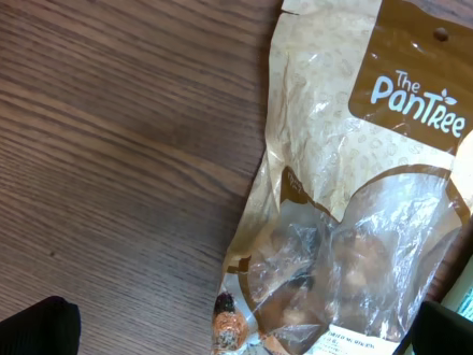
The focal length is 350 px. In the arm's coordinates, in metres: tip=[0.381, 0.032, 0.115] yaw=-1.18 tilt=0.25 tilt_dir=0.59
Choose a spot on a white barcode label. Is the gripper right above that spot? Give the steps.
White barcode label: at (347, 353)
Going straight down, the gripper lands at: (247, 212)
Offset right in the image ≈ 0.056 m
Offset up in the image ≈ -0.069 m
Image right, in the arm's axes = (cos(yaw), sin(yaw)) = (cos(-1.18), sin(-1.18)) = (0.381, -0.925)
Image up, in the arm's axes = (-sin(yaw), cos(yaw)) = (0.925, 0.381)
Move = offset right × image right + offset up × image up = 0.056 × (0.381, -0.925) + (-0.069) × (0.925, 0.381) = (-0.042, -0.078) m
Target = tip + move = (0.381, 0.032) + (-0.042, -0.078) = (0.339, -0.046) m
Length of the move = √((-0.042)² + (-0.078)²) = 0.089 m
Lined up (within 0.02 m)? 0.089 ≥ 0.02, so no
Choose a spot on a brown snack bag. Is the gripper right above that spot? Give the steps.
Brown snack bag: at (414, 105)
Going straight down, the gripper lands at: (247, 212)
Offset right in the image ≈ 0.077 m
Offset up in the image ≈ 0.060 m
Image right, in the arm's axes = (cos(yaw), sin(yaw)) = (cos(-1.18), sin(-1.18)) = (0.381, -0.925)
Image up, in the arm's axes = (-sin(yaw), cos(yaw)) = (0.925, 0.381)
Move = offset right × image right + offset up × image up = 0.077 × (0.381, -0.925) + 0.060 × (0.925, 0.381) = (0.085, -0.048) m
Target = tip + move = (0.381, 0.032) + (0.085, -0.048) = (0.466, -0.016) m
Length of the move = √(0.085² + (-0.048)²) = 0.098 m
Lined up (within 0.02 m)? 0.098 ≥ 0.02, so no
